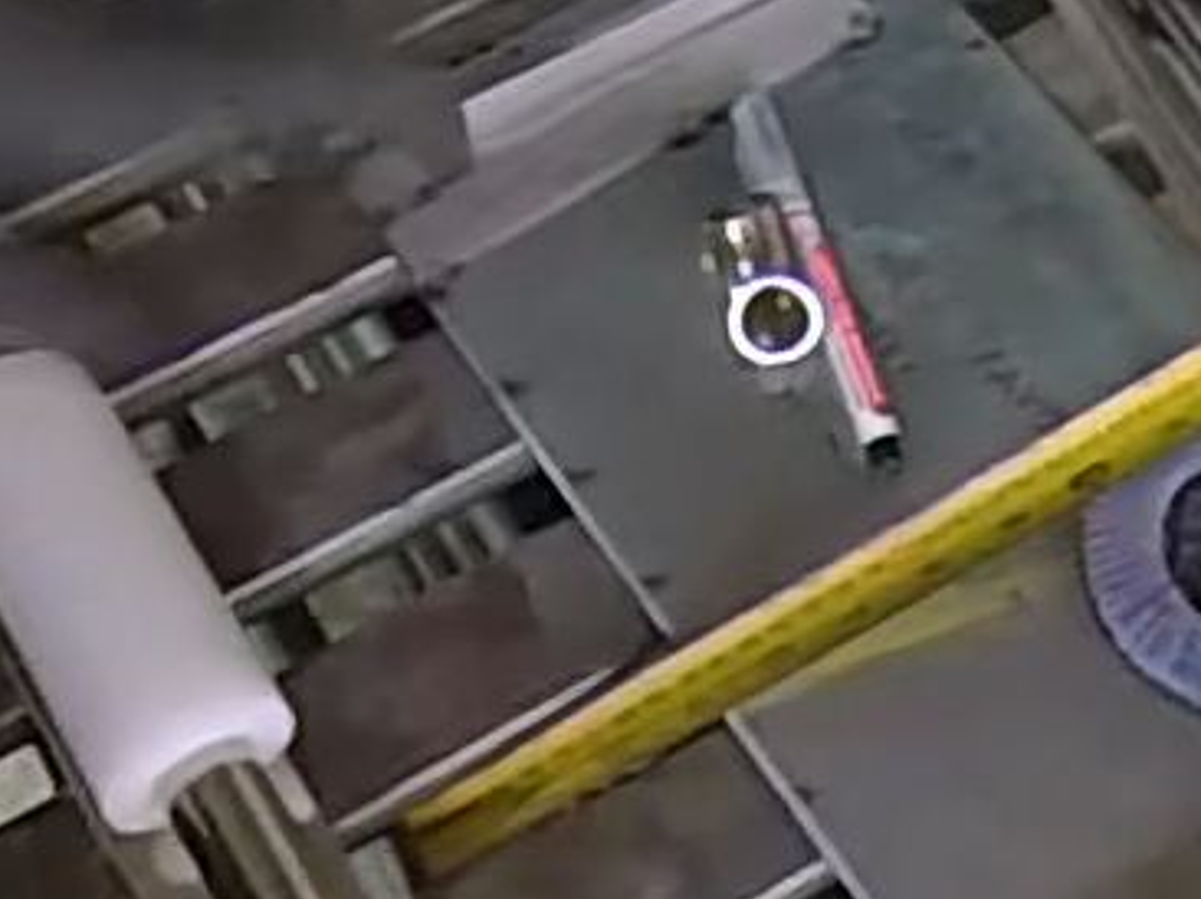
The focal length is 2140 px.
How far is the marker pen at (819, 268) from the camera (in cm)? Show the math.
Opposite edges: (741, 96), (887, 462)
True span across the view ≈ 11.9 cm
Span in the image = √((887 - 741)² + (462 - 96)²) = 394 px
Depth = focal length × true span / span in the image = 2140 × 11.9 / 394 = 64.6 cm
